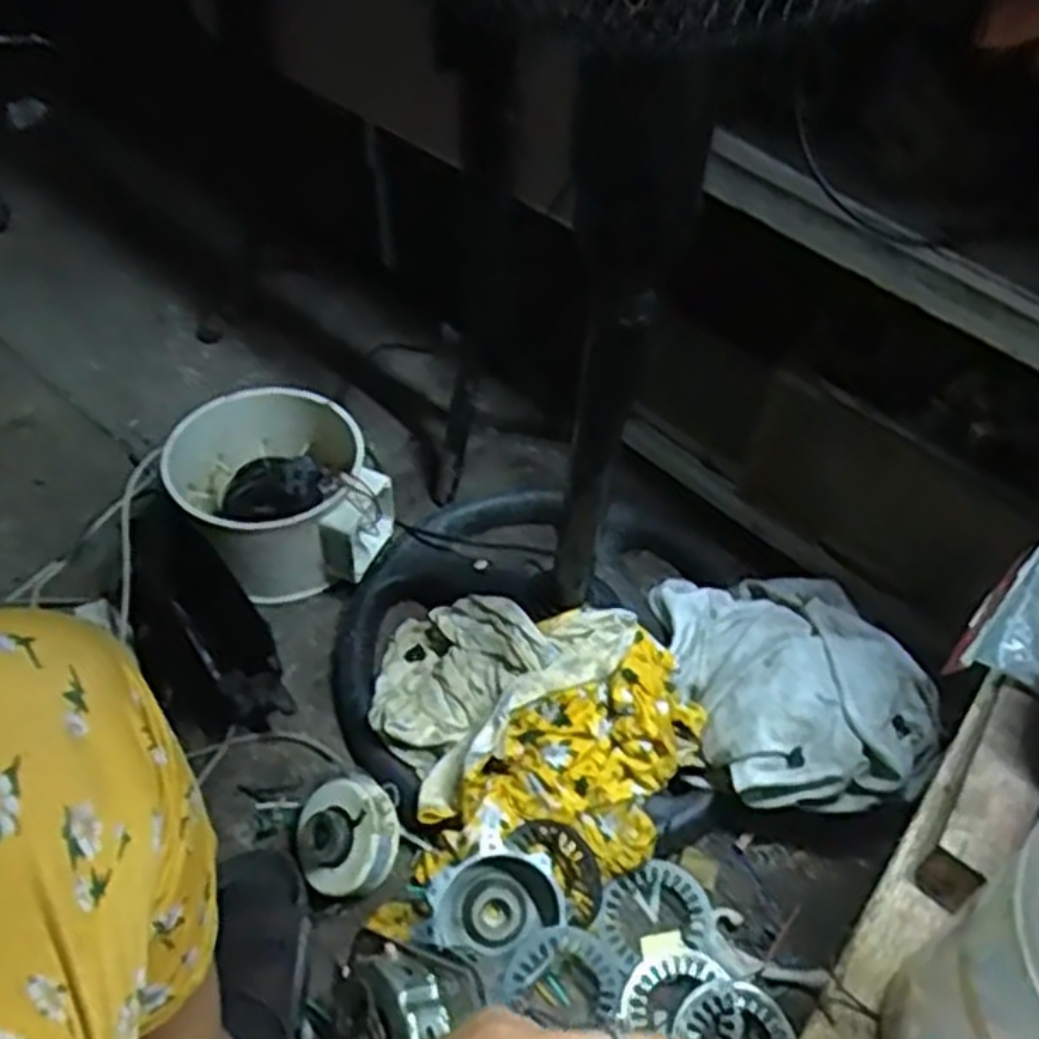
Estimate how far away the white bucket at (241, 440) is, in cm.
104.8
